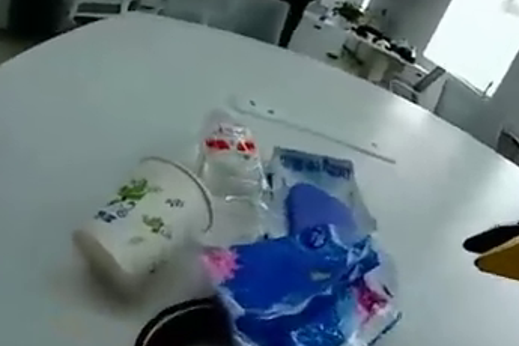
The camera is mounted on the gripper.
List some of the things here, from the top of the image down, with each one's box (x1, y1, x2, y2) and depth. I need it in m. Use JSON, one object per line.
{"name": "green potted plant", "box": [332, 2, 364, 24], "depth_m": 3.039}
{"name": "office chair", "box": [390, 66, 447, 104], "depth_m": 2.664}
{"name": "white plastic strip", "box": [230, 99, 396, 164], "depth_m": 0.478}
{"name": "clear plastic bottle", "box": [199, 110, 268, 245], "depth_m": 0.258}
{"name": "blue plastic packet", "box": [266, 147, 376, 241], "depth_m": 0.342}
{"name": "paper cup", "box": [74, 156, 212, 292], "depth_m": 0.186}

